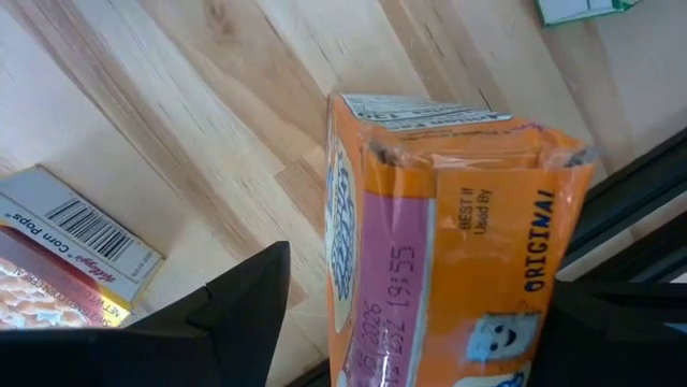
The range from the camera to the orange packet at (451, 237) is 5.6 cm.
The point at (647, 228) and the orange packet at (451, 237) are 23.8 cm apart.
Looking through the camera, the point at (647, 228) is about 21.8 cm away.
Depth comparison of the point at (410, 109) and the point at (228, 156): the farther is the point at (228, 156).
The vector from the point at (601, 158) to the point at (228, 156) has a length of 20.8 cm.
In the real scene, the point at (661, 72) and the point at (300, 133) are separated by 19.9 cm, point to point.
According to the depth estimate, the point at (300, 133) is 17.1 cm from the camera.
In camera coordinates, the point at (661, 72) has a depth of 18.8 cm.
